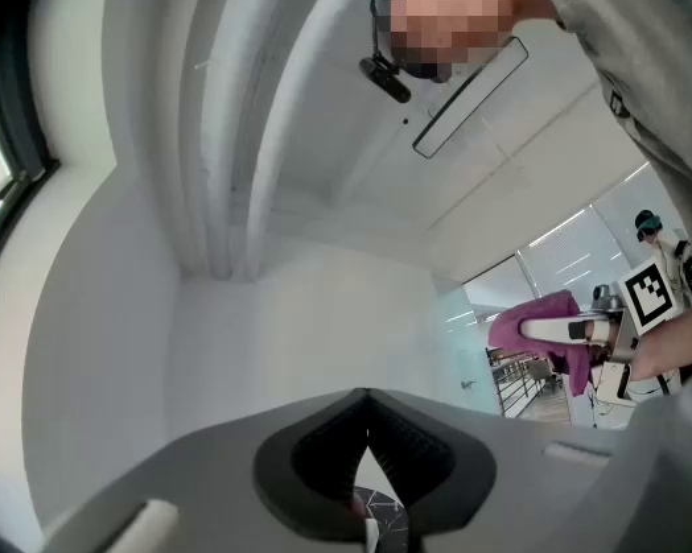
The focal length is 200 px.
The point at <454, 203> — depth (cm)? 194.3
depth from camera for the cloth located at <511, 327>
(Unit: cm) 22.0
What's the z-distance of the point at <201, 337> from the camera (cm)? 101.3
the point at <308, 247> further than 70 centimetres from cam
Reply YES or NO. YES
